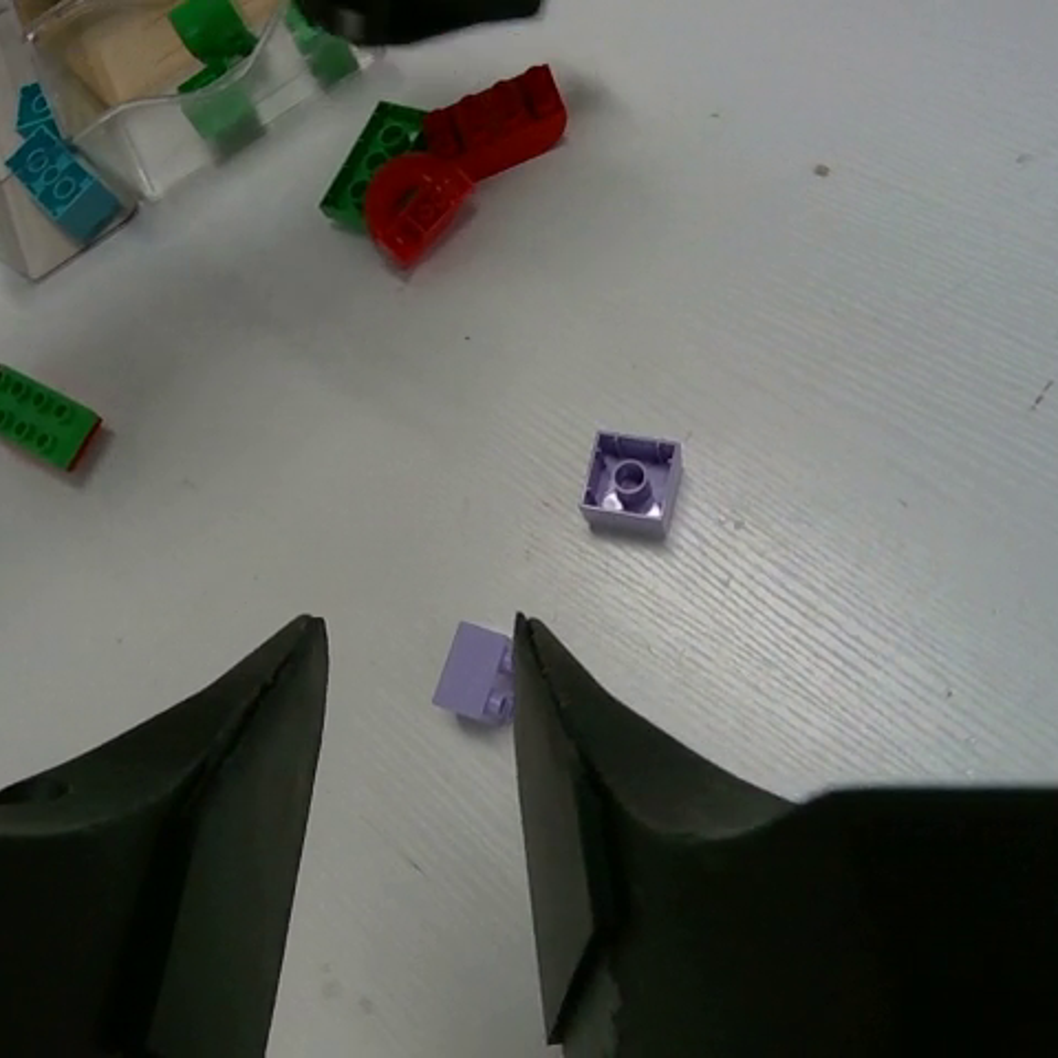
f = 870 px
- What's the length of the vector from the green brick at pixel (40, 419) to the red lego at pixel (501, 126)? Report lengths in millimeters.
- approximately 255 millimeters
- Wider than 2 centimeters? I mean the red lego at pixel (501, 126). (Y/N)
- Y
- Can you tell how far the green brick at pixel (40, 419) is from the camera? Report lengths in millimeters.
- approximately 409 millimeters
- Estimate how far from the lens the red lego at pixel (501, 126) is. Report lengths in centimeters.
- approximately 38.8 centimeters
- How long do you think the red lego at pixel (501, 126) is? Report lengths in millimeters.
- approximately 60 millimeters
